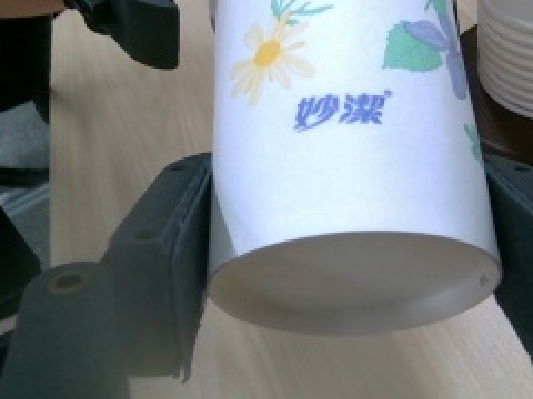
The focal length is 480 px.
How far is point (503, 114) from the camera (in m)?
0.209
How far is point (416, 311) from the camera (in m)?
0.090
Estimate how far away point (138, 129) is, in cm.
29.3
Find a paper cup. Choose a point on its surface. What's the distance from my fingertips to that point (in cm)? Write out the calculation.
Where the fingertips would meet: pixel (341, 187), depth ~ 11.2 cm
Paper cup: pixel (354, 242), depth ~ 6.7 cm
Forward = object depth - fingertip depth = 6.7 - 11.2 = -4.5 cm
Right of the fingertips ~ -0.2 cm
Down from the fingertips ~ 0.5 cm
Straight-line distance = sqrt(forward**2 + right**2 + down**2) = sqrt((-4.5)**2 + (-0.2)**2 + 0.5**2) = 4.5 cm
